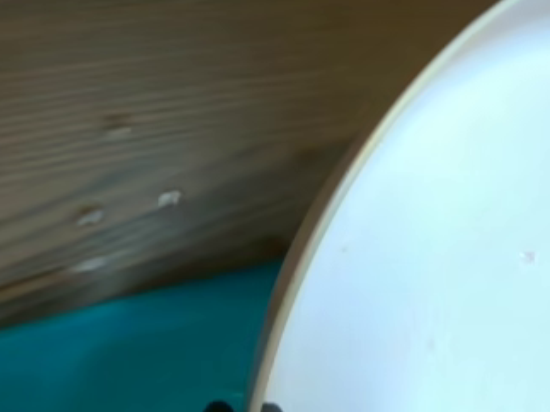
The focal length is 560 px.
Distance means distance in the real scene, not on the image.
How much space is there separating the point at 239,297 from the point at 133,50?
0.136 metres

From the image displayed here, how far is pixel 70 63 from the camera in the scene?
26.9 centimetres

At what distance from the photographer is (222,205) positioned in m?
0.283

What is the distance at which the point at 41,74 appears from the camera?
26.3cm

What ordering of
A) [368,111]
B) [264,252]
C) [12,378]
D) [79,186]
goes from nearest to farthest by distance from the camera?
[12,378] < [79,186] < [264,252] < [368,111]

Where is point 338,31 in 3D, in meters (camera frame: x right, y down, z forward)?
(0.035, -0.100, 0.324)

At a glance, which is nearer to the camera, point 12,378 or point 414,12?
point 12,378

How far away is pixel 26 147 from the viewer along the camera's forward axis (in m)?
0.255

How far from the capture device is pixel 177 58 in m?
0.289

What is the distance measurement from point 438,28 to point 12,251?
0.275m

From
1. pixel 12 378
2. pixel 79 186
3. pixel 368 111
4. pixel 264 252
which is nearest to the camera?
pixel 12 378

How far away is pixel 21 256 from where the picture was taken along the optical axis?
0.246 metres

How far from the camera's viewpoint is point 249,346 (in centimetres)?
27.2

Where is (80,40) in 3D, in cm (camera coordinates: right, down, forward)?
(-9.7, -8.2, 27.3)

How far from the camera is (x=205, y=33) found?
0.972ft

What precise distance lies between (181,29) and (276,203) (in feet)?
0.341

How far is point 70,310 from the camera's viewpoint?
0.249 metres

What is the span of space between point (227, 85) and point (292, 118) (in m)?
0.039

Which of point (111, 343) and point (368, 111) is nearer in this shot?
point (111, 343)

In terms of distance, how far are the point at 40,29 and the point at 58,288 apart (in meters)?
0.126

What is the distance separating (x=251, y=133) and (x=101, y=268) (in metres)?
0.104

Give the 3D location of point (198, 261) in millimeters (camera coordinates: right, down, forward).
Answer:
(-39, 28, 274)

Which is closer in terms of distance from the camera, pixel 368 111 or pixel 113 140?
pixel 113 140
